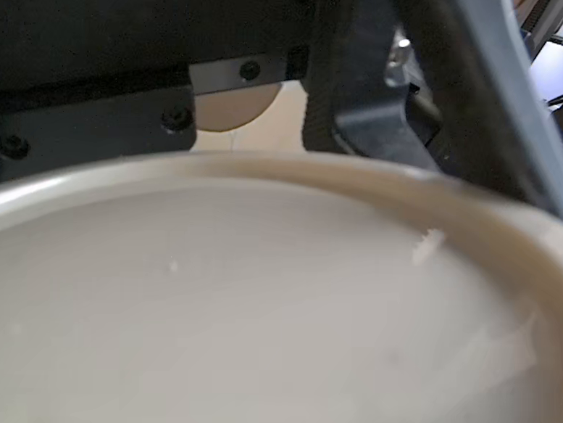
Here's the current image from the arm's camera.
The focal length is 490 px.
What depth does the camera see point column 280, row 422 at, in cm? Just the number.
5.6
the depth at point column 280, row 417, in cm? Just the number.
5.7
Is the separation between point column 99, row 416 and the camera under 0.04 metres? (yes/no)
No.
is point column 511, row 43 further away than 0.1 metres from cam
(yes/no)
No.
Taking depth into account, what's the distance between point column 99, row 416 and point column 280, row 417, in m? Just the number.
0.021
